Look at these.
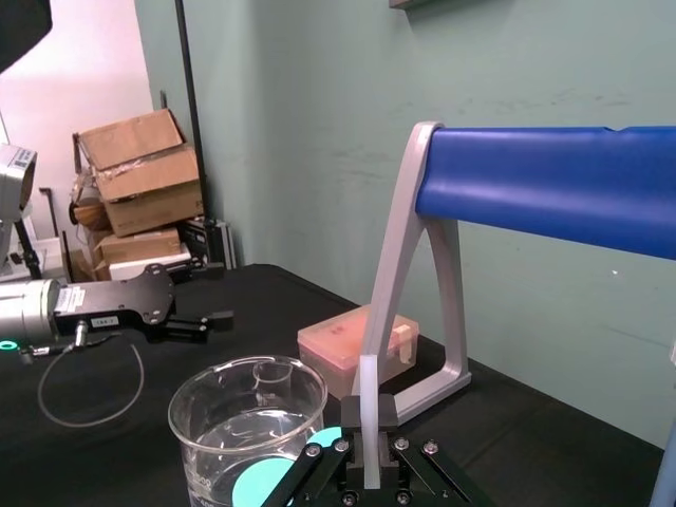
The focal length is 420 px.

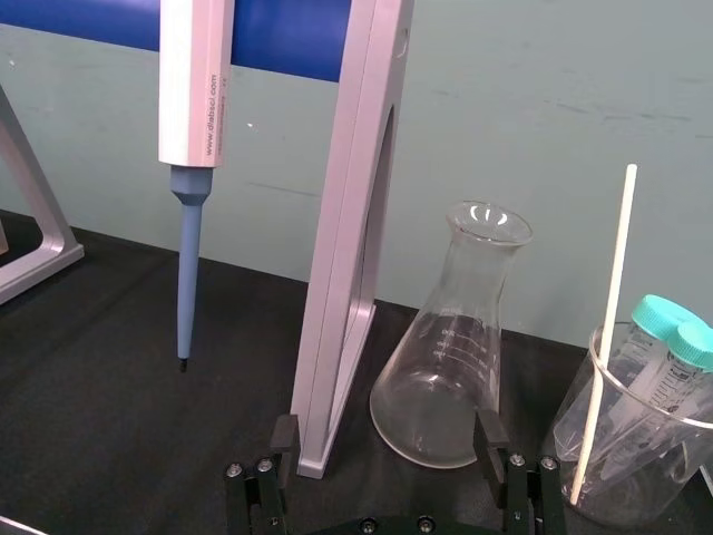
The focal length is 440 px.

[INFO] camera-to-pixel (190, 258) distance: 210 millimetres
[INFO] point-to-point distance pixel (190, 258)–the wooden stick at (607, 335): 220 millimetres
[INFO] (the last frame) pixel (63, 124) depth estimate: 707 millimetres
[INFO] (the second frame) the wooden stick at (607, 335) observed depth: 234 millimetres
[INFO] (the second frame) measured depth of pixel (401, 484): 256 millimetres
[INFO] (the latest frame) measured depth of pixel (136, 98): 653 millimetres
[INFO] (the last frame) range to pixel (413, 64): 534 millimetres
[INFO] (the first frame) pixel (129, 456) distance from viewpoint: 366 millimetres
